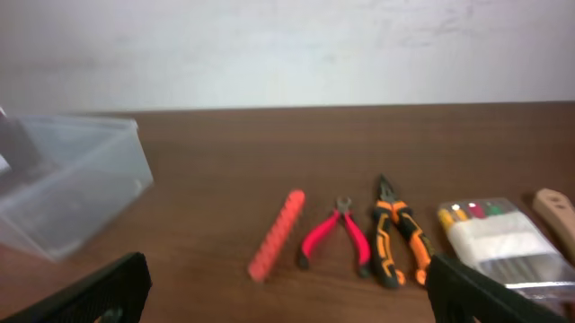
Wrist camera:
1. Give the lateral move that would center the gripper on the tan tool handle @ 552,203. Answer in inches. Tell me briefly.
Maybe 10.8 inches to the right.
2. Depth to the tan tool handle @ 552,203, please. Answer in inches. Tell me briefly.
11.7 inches.
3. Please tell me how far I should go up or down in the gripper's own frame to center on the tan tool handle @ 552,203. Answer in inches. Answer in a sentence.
It's 3.7 inches down.
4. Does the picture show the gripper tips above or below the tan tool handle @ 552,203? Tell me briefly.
The gripper tips appear below the tan tool handle @ 552,203 in the picture.
